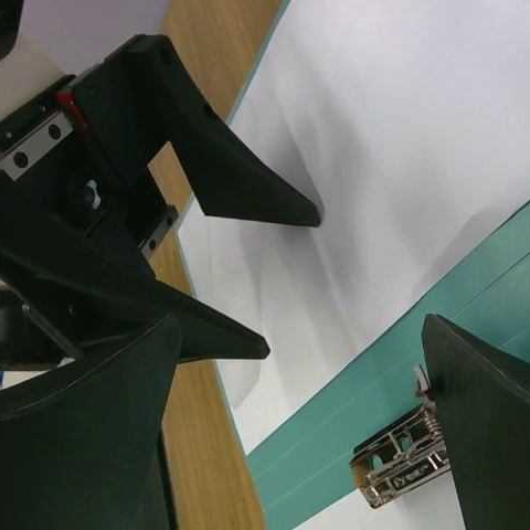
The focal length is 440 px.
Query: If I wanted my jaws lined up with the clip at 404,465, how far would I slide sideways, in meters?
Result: right by 0.043
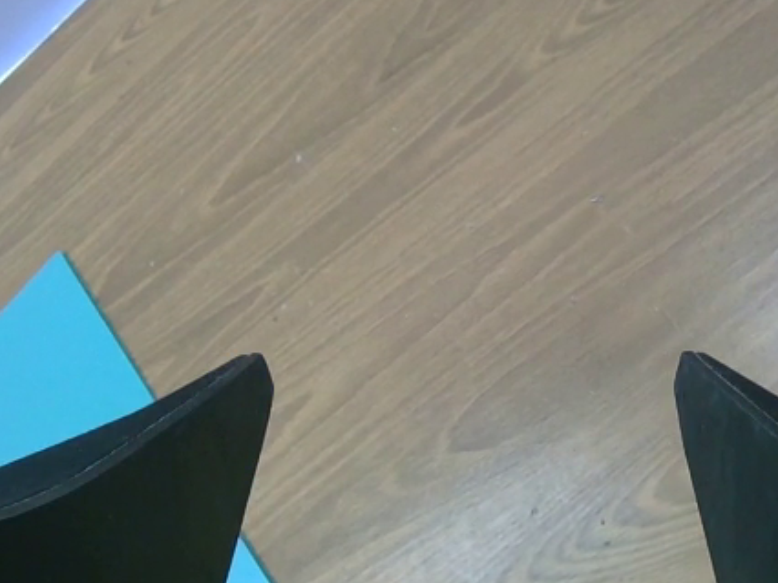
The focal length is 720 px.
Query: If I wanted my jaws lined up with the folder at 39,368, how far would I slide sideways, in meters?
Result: left by 0.298
